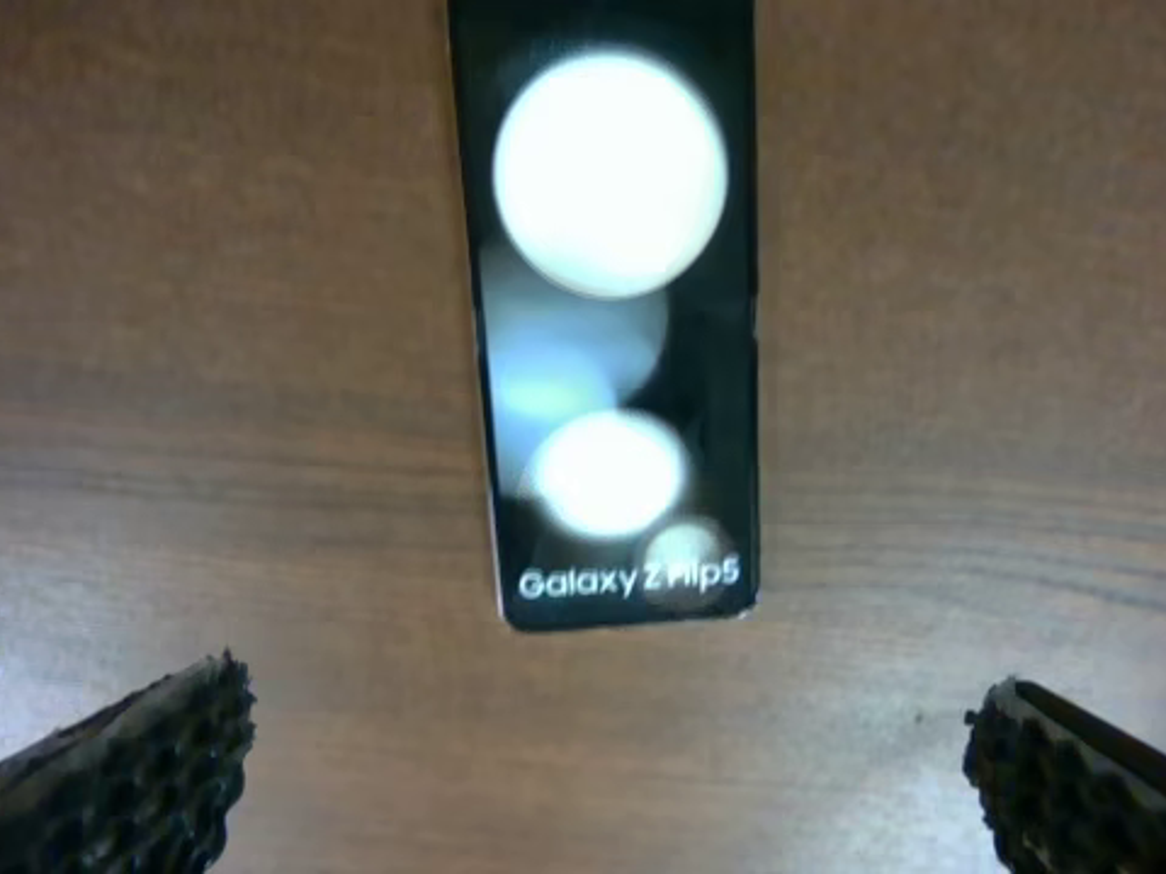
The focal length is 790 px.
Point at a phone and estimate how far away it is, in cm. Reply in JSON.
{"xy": [608, 83], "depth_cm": 18.4}
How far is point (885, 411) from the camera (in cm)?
21.4
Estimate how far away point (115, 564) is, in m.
0.21
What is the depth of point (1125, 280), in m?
0.21
